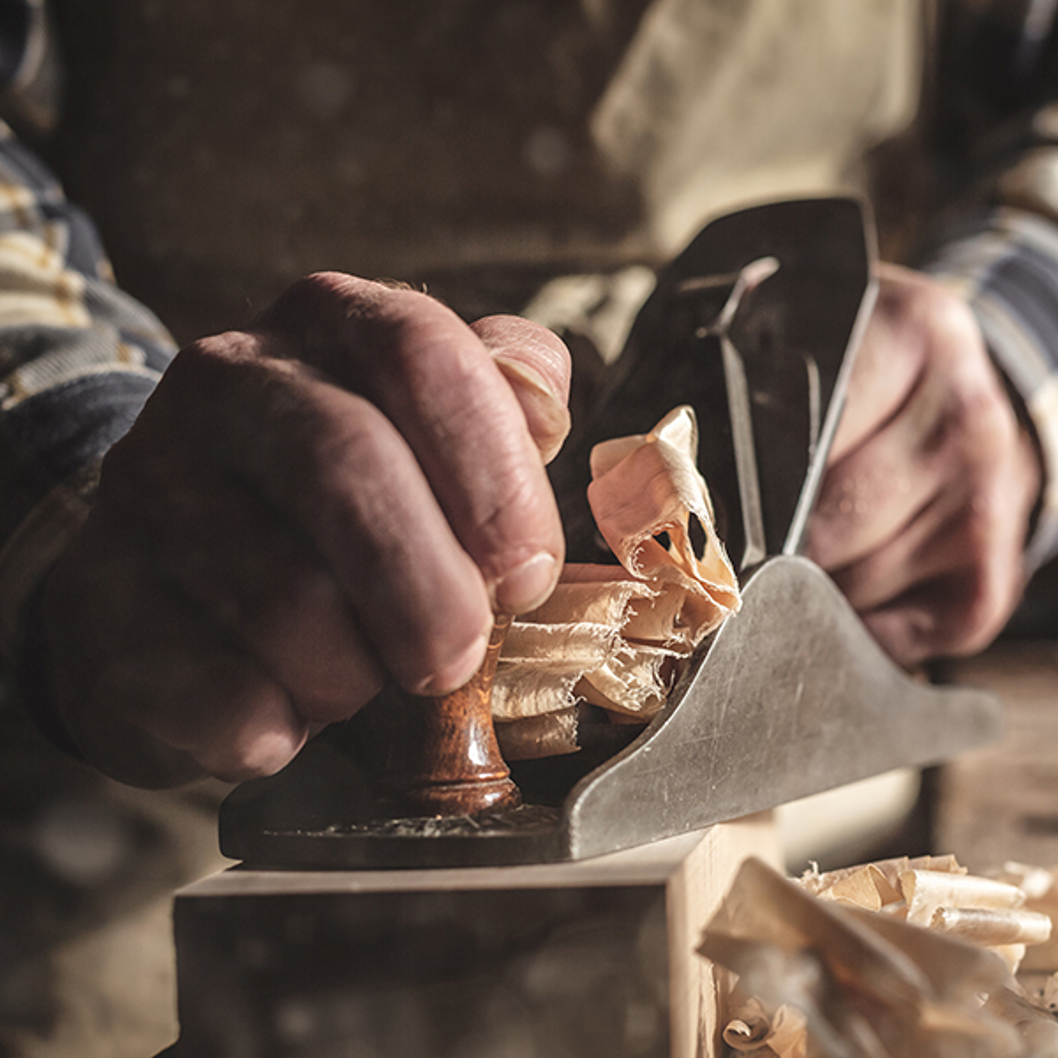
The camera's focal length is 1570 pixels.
[INFO] measured distance the turned wood knob at (455,746) to the wooden board at (462,958): 4.2 cm
[INFO] more remote of the wooden board and the surface at (702,364): the surface at (702,364)
[INFO] the surface at (20,491) depth (from camera): 37.9 cm
[INFO] the turned wood knob distance from viewpoint: 27.5 cm
[INFO] the surface at (512,834) z distance from camera: 25.8 cm
[INFO] the surface at (916,893)–the surface at (20,491) distance: 22.9 cm
[INFO] the surface at (916,893) distance from viewpoint: 27.5 cm
